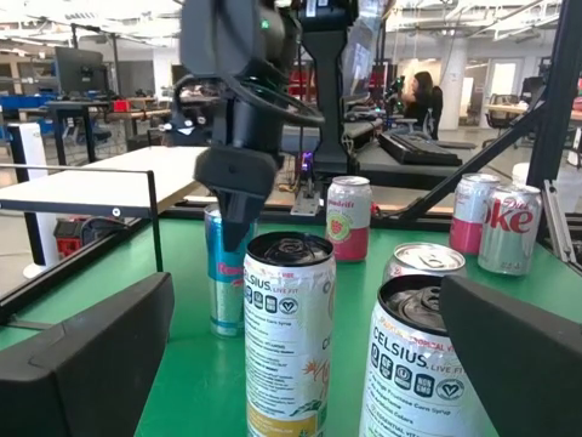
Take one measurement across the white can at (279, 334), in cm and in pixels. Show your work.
Real size: about 5.1 cm
Edge pixels: (245, 334), (330, 334)
Size in pixels = 330 - 245 = 85 px
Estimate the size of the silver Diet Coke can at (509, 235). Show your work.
Real size: about 12.8 cm
Edge pixels: (503, 273), (518, 185)
Size in pixels = sqrt((518 - 503)^2 + (273 - 185)^2) = 89 px
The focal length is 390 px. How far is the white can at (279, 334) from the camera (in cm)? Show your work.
Depth = focal length * real size / size in pixels = 390 * 5.1 / 85 = 23.4 cm
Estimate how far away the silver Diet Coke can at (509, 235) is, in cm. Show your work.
Depth = focal length * real size / size in pixels = 390 * 12.8 / 89 = 56.1 cm
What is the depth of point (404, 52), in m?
3.995
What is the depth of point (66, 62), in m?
3.937
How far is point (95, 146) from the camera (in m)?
4.249
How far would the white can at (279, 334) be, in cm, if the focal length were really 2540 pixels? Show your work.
Depth = focal length * real size / size in pixels = 2540 * 5.1 / 85 = 152.4 cm
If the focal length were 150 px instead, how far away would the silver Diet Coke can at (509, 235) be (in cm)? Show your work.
Depth = focal length * real size / size in pixels = 150 * 12.8 / 89 = 21.6 cm
